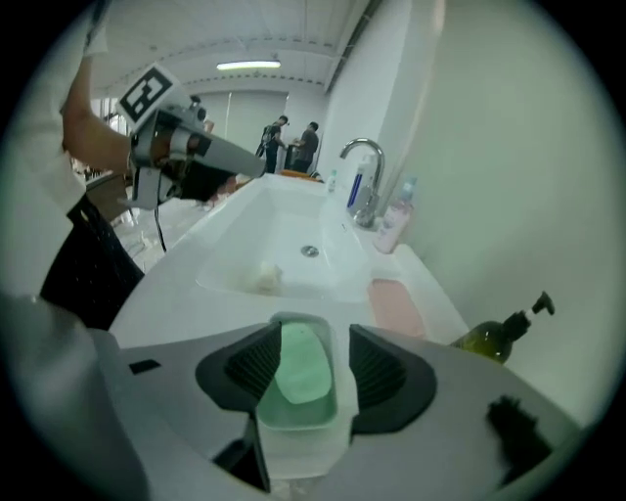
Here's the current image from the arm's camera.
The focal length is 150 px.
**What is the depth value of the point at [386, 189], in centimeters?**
The distance between the lens and the point at [386, 189] is 65.0 cm.

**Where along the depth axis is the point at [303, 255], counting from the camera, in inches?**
The z-distance from the camera to the point at [303, 255] is 20.4 in.

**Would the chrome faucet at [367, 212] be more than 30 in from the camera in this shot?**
no

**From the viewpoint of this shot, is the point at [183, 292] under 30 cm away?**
yes

